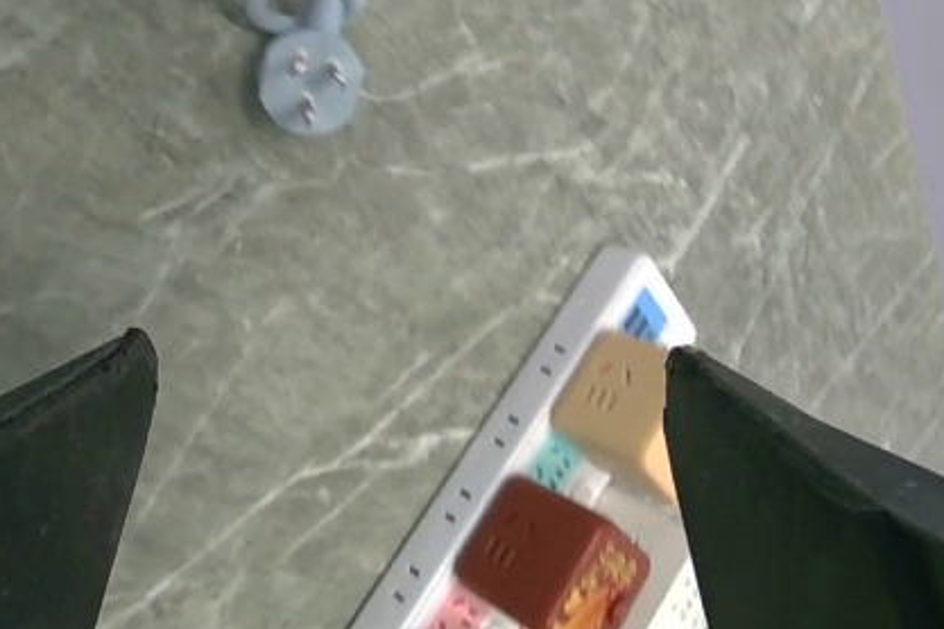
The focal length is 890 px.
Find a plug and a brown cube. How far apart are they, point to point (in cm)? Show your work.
Plug: pixel (313, 71), depth ≈ 30.3 cm
Brown cube: pixel (544, 557), depth ≈ 37.4 cm
Gap across the image ≈ 21.0 cm
Depth gap = 37.4 - 30.3 = 7.1 cm
Distance = sqrt(gap across the image^2 + depth gap^2) = sqrt(21.0^2 + 7.1^2) = 22.2 cm
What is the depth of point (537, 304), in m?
0.45
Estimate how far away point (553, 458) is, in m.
0.43
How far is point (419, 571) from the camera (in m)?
0.40
